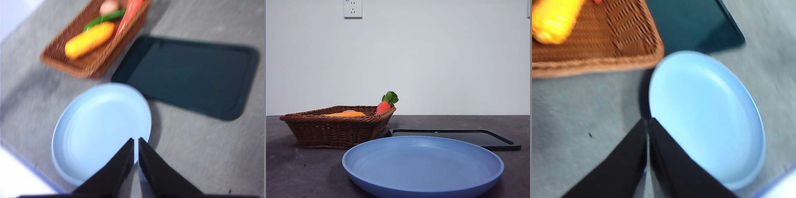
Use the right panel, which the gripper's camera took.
(1) For alignment with the blue plate at [707, 116], what lateral step should the arm take in cm?
Solution: right: 8.9 cm
(2) For alignment with the orange-yellow corn at [558, 3], what lateral step should the arm take in cm?
Solution: left: 10.5 cm
(3) Where is the brown wicker basket at [626, 30] left-right relative to the gripper fingers, and how far in cm?
Solution: left: 3.2 cm
(4) Along the gripper's own up/down axis, how far is the orange-yellow corn at [558, 3] from the gripper's pointing line in cm?
Solution: up: 2.2 cm
